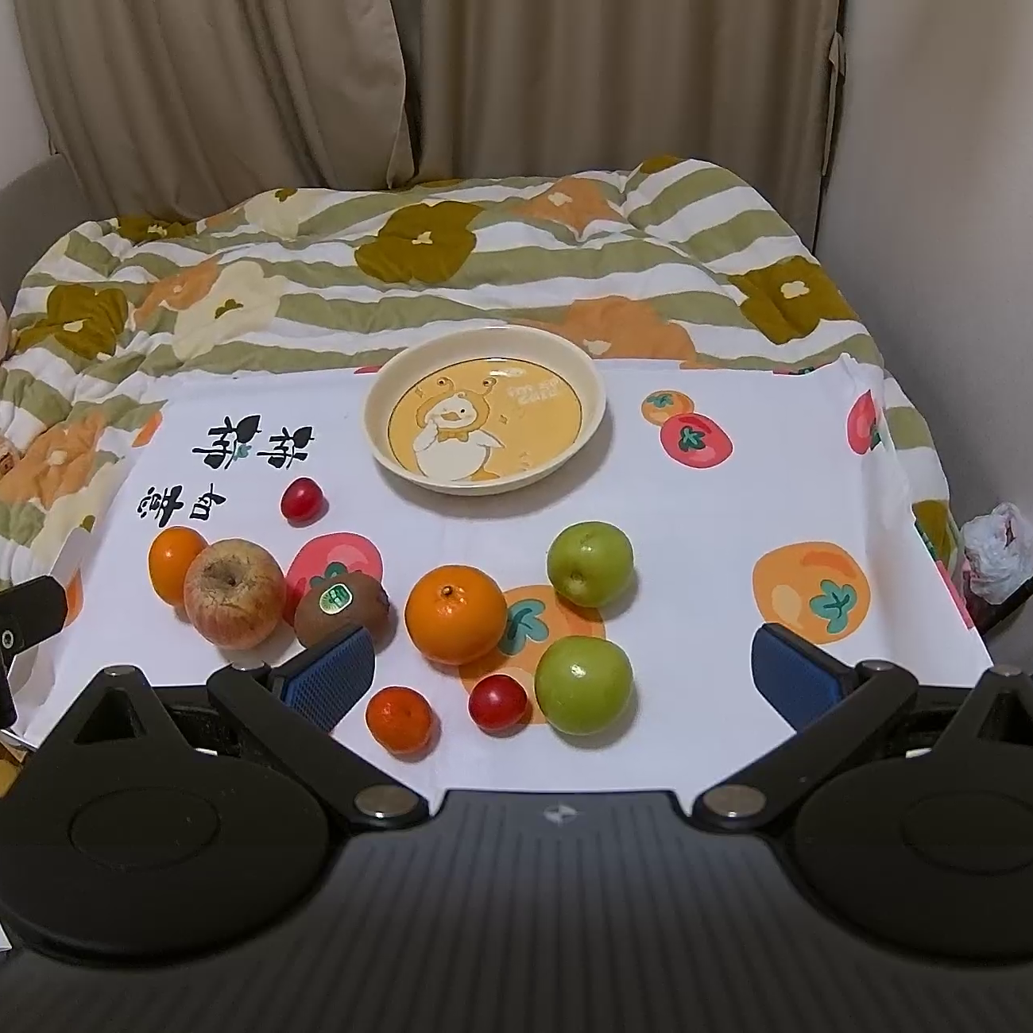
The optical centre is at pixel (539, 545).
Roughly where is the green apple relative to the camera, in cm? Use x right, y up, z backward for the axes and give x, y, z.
[1.4, -10.3, -30.1]
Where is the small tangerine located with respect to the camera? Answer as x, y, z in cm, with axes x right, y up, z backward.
[-8.5, -12.5, -30.1]
